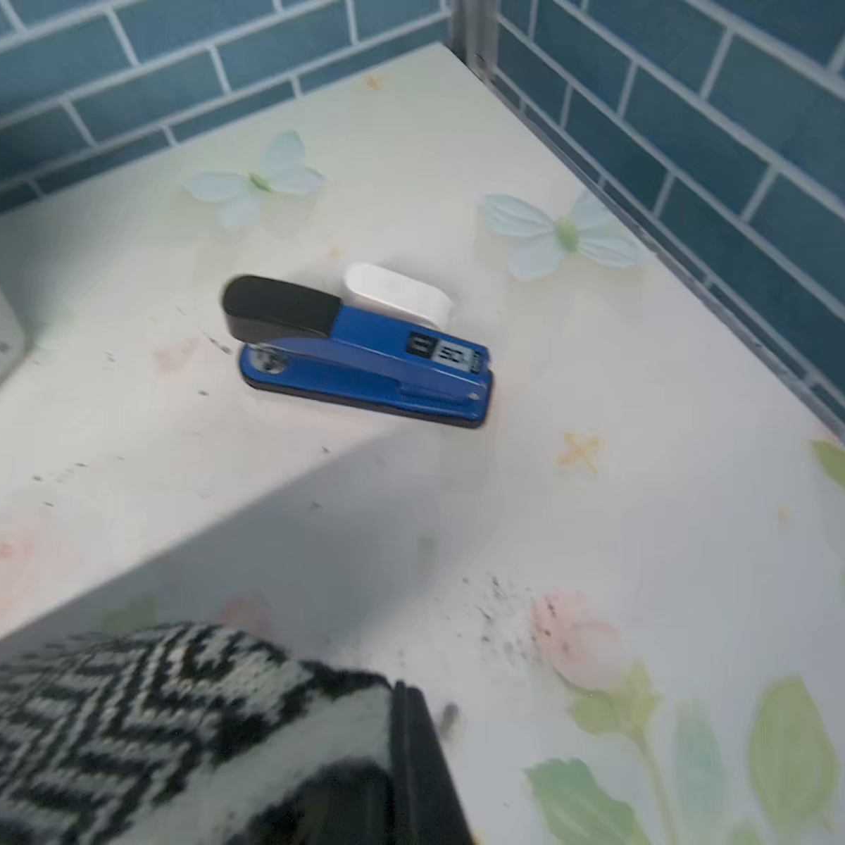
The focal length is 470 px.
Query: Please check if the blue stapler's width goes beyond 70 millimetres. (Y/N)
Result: N
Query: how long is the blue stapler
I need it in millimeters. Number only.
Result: 148
